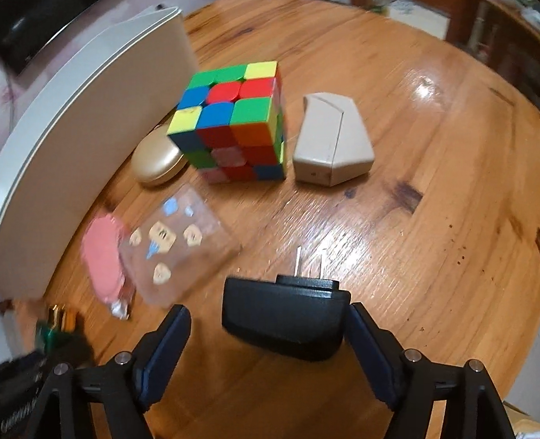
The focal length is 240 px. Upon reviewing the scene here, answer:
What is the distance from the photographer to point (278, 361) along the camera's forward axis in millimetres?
107

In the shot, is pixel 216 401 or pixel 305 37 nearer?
pixel 216 401

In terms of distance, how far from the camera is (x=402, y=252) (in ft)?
0.38

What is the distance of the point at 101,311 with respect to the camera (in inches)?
5.25

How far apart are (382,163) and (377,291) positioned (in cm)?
7.8

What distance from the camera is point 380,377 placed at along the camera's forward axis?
0.203 ft

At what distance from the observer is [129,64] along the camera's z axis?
12.0cm

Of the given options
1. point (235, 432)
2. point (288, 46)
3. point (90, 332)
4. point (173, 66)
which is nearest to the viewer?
point (235, 432)

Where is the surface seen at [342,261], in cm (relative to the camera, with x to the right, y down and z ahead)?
(3.8, 2.1, 12.0)

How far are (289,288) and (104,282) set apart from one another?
117 millimetres

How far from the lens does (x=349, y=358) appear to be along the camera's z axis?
0.10m

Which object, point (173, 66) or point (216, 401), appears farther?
point (173, 66)

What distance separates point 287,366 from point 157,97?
20.6 centimetres

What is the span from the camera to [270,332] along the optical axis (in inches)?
3.84

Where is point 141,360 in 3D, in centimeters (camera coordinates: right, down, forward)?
(-4.4, 4.6, 6.3)

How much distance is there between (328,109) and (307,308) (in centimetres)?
10.7

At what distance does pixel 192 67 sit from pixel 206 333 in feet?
0.66

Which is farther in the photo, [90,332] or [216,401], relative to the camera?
[90,332]

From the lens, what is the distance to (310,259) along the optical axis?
0.406 feet

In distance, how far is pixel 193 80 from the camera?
11.3cm

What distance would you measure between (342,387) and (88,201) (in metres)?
0.22

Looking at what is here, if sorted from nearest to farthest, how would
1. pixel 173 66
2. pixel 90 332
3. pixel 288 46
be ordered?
pixel 90 332
pixel 173 66
pixel 288 46

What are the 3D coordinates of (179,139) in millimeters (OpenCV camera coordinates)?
(-43, -39, 106)
